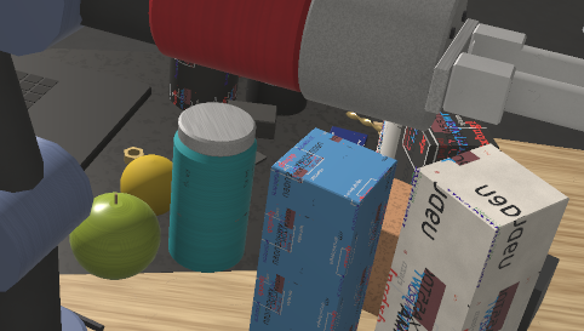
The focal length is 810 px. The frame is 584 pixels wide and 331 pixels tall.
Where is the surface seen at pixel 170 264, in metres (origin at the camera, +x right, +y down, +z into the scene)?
(-0.109, 0.090, 0.735)

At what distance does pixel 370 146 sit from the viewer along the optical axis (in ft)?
3.093

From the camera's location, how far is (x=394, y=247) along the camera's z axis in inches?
26.32

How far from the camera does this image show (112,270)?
0.678 m

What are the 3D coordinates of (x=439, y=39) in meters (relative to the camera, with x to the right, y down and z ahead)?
(0.059, -0.051, 0.327)

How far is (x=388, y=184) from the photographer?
579 millimetres

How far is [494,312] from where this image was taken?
0.552 metres

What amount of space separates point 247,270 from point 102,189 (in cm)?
17.9

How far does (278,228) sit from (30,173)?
0.172m

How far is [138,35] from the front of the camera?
0.385 metres

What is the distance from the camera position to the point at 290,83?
0.364 meters

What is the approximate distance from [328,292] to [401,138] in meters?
0.256

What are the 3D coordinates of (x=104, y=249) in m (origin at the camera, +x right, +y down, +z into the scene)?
(-0.153, 0.068, 0.667)

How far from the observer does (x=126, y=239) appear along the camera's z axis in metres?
0.670

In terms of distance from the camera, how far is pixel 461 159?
1.793ft
